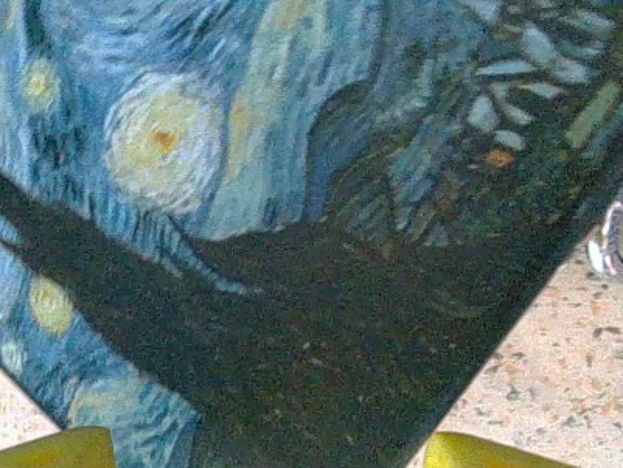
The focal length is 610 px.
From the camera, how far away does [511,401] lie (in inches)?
6.08

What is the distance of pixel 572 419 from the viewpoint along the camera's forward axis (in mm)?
150

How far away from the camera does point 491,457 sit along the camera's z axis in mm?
80

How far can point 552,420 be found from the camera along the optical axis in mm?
151

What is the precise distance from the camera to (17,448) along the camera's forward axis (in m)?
0.078

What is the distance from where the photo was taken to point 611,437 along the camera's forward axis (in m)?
0.147

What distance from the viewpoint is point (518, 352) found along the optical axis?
15.3 cm
